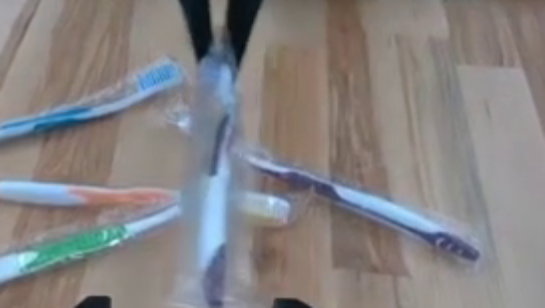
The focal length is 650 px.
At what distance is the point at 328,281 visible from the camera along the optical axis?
35.2 cm

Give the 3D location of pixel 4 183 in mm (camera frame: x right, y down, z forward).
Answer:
(-156, 16, 359)

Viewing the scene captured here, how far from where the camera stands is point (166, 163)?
15.59 inches

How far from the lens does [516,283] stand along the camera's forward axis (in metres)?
0.368

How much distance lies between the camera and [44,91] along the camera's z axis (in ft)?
1.403

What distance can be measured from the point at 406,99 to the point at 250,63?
0.349ft

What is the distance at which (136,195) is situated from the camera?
0.370 metres

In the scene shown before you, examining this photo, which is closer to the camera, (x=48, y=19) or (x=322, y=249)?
(x=322, y=249)

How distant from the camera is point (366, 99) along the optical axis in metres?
0.456

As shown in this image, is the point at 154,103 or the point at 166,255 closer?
the point at 166,255

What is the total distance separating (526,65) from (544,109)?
0.149ft

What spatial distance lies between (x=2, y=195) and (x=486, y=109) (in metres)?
0.313

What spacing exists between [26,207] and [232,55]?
149 mm

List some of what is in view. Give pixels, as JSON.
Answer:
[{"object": "held brush", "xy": [204, 193]}]

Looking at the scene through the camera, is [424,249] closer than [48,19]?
Yes

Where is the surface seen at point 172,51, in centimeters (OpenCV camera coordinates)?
(-7.3, -7.4, 47.1)

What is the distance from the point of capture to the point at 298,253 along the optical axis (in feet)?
1.189

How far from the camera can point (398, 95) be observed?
1.519 ft
